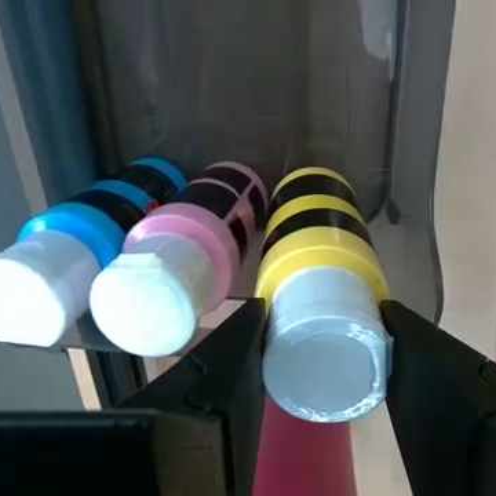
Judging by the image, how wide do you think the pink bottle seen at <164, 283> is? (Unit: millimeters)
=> About 30 millimeters
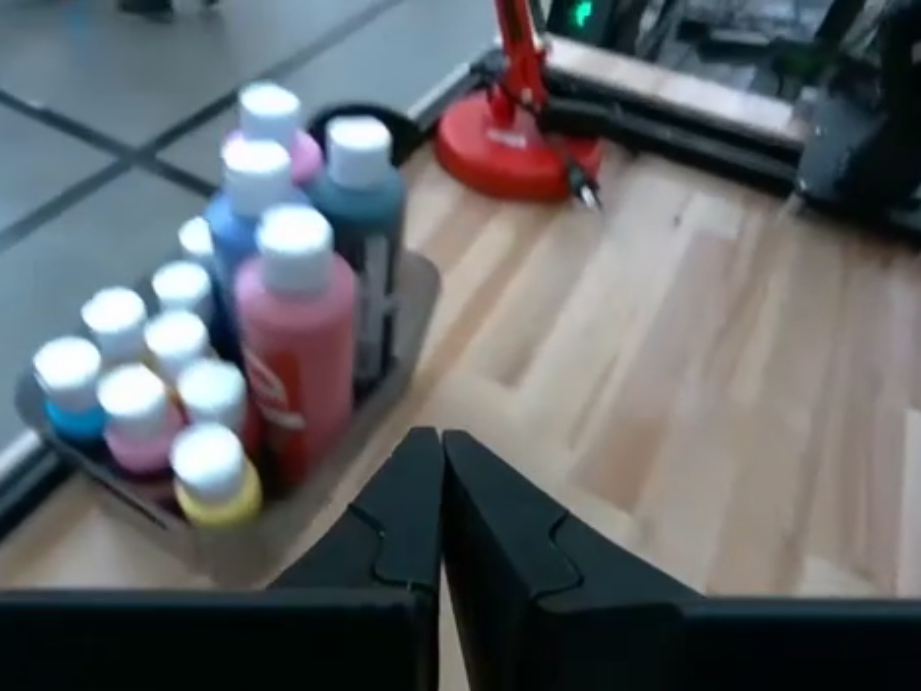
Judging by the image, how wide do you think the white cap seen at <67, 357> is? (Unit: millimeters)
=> About 27 millimeters
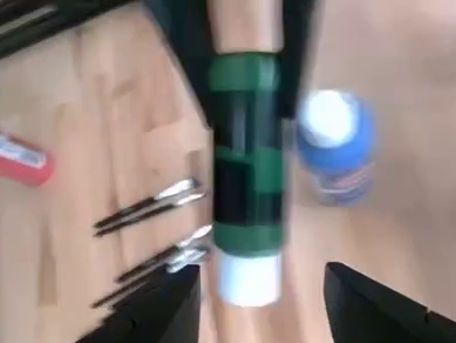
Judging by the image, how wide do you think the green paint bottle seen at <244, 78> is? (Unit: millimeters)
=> About 28 millimeters
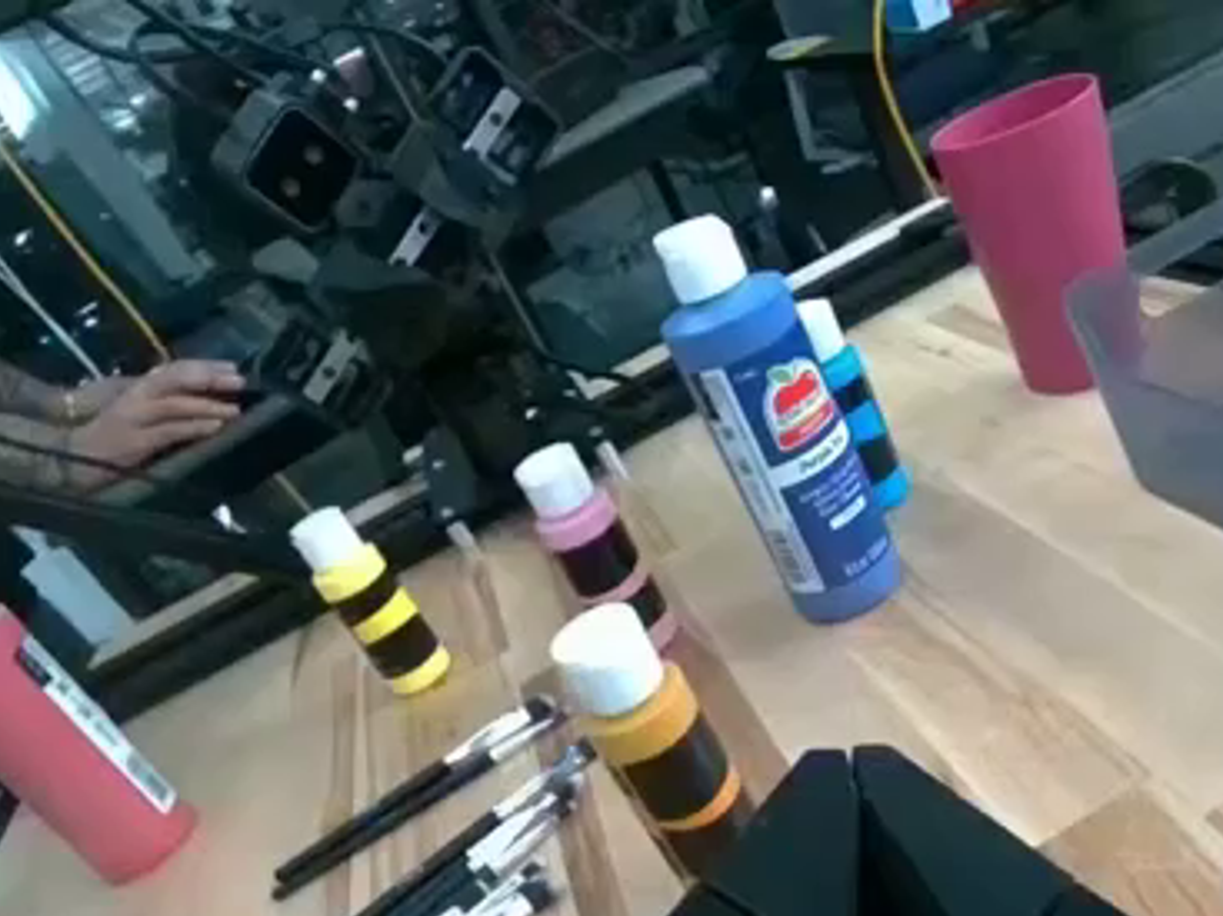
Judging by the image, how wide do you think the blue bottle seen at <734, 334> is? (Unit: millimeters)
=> About 46 millimeters
